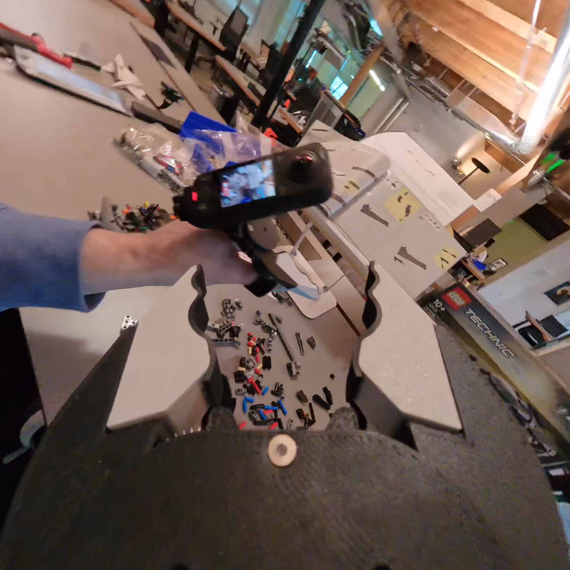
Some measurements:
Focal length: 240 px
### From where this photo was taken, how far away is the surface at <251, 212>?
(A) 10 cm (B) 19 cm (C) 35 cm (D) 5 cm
(B) 19 cm

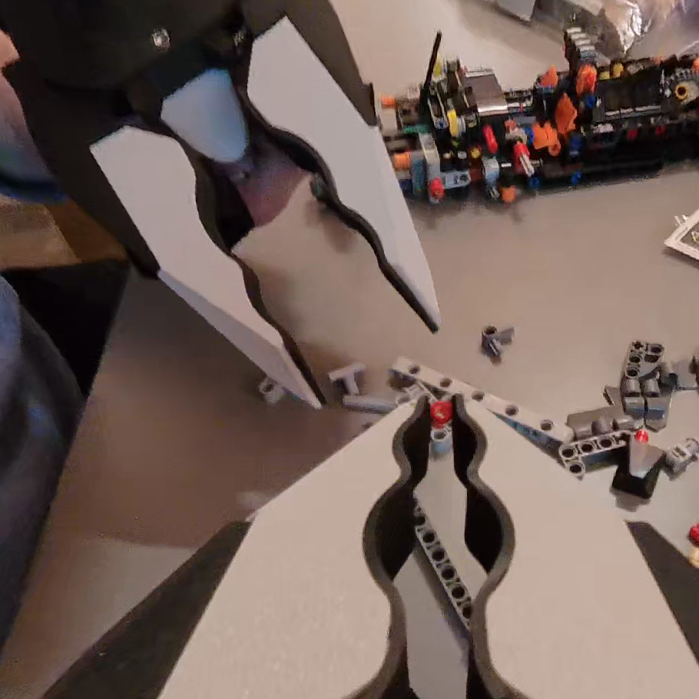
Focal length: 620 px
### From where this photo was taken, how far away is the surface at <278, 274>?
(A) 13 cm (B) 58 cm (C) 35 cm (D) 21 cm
(C) 35 cm

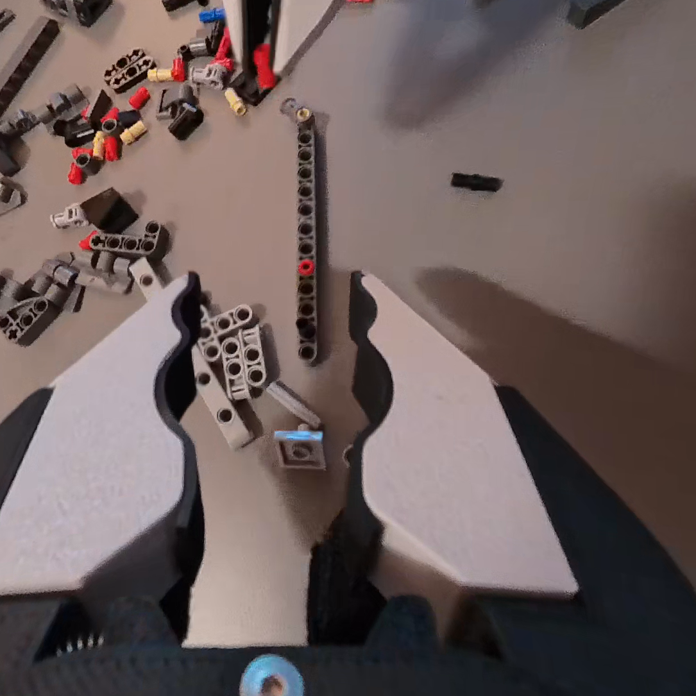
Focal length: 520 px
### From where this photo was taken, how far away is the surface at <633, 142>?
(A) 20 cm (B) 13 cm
(A) 20 cm

